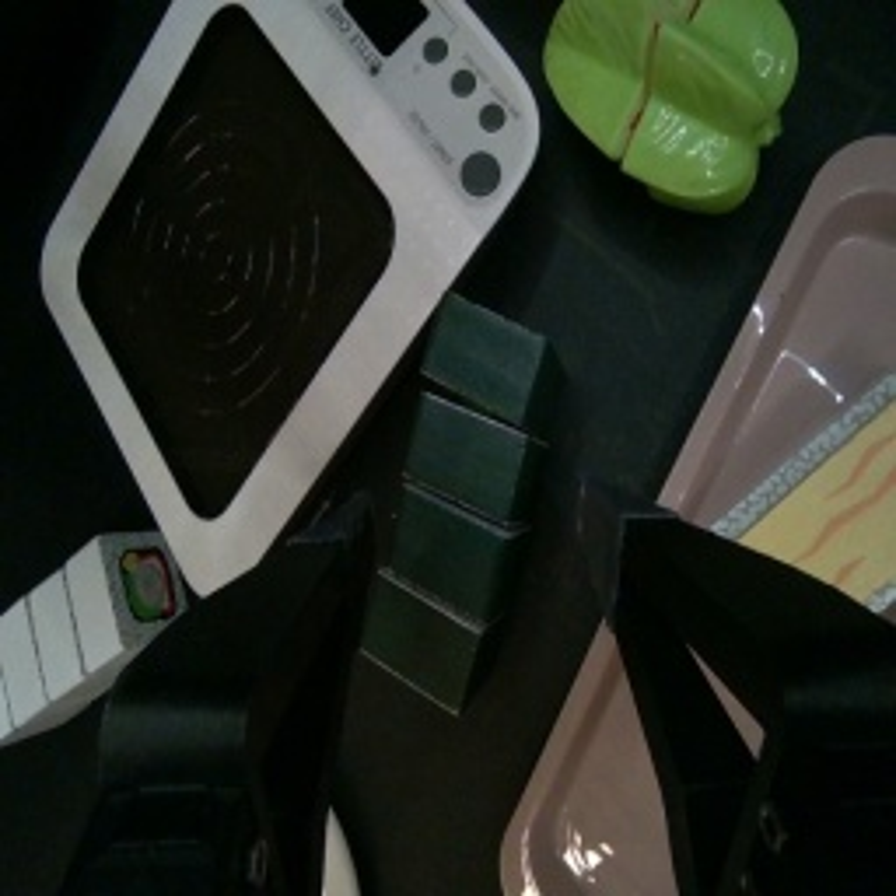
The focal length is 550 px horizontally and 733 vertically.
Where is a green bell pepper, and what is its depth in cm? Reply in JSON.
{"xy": [684, 89], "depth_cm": 15.3}
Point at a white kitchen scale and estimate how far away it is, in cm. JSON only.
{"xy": [302, 267], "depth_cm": 19.9}
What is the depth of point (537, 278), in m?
0.206
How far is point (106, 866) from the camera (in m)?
0.066
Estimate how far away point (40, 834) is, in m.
0.284
